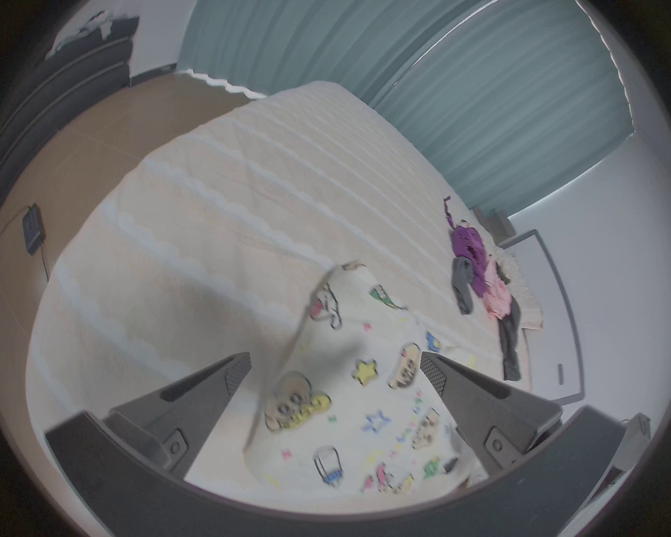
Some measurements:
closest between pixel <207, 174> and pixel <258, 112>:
Pixel <207, 174>
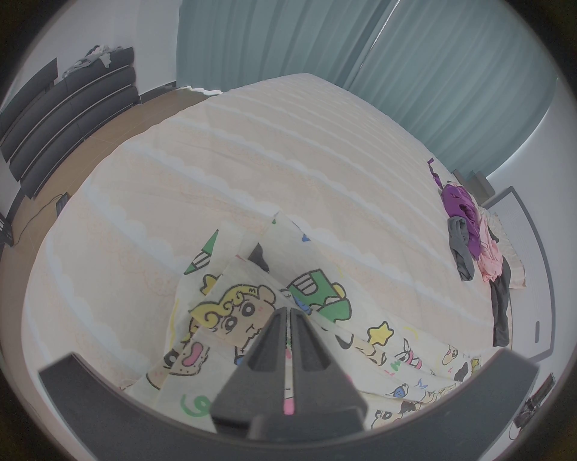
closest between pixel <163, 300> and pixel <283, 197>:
Pixel <163, 300>
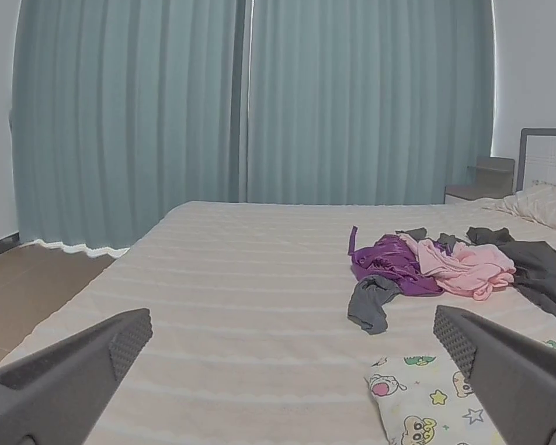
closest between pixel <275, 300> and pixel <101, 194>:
Pixel <275, 300>
